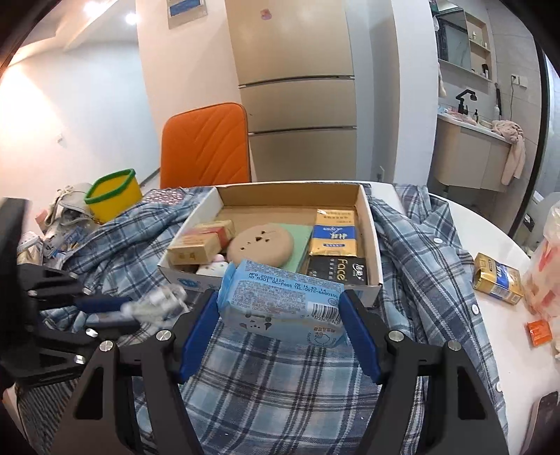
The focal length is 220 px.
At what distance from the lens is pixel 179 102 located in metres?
1.27

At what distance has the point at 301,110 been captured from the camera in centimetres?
84.3

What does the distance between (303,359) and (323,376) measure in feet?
0.08

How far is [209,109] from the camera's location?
0.48 metres

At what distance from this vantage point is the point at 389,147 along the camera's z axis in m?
1.05

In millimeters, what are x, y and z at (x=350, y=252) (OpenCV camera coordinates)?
(80, 18, 232)

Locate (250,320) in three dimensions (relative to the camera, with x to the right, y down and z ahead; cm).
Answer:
(-1.6, 4.8, 11.4)

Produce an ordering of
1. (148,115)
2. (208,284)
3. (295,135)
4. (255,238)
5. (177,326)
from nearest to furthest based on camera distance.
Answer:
(177,326) → (208,284) → (255,238) → (295,135) → (148,115)

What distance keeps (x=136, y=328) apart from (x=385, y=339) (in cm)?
18.6

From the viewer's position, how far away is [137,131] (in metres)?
2.31

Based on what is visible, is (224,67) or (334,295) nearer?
(334,295)

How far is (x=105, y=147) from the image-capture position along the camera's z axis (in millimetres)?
1852

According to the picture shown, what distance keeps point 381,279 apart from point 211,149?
50.7 centimetres

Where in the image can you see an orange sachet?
(539, 332)

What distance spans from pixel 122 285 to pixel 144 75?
5.966 ft

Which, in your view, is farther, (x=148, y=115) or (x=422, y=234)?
(x=148, y=115)

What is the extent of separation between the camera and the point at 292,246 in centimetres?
24.6

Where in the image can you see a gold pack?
(496, 278)

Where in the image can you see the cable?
[157,300]

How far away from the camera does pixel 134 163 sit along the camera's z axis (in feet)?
7.97

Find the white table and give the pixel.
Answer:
(490, 230)

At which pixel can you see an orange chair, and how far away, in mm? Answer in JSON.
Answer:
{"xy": [207, 143], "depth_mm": 514}
